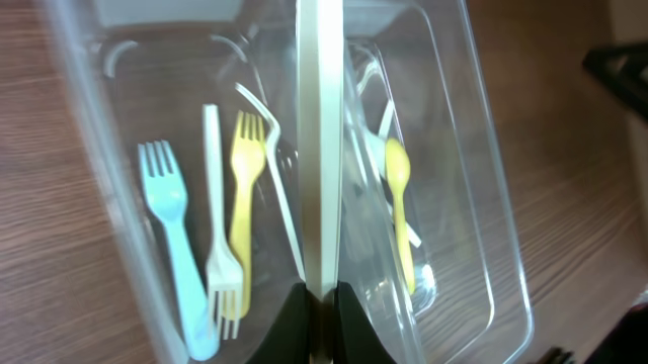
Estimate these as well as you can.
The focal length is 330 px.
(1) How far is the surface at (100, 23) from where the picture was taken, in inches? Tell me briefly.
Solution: The range from the camera to the surface at (100, 23) is 9 inches.
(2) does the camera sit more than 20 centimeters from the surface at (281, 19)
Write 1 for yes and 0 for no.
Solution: 1
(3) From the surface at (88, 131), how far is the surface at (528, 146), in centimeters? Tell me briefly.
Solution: Straight-line distance, the surface at (88, 131) to the surface at (528, 146): 52 centimeters.
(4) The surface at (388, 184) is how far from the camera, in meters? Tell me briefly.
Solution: In camera coordinates, the surface at (388, 184) has a depth of 0.32 meters.
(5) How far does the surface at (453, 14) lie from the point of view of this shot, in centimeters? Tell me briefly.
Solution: From the viewpoint of this photo, the surface at (453, 14) is 40 centimeters away.
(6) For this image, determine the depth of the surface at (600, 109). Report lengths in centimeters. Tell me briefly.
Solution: The range from the camera to the surface at (600, 109) is 59 centimeters.
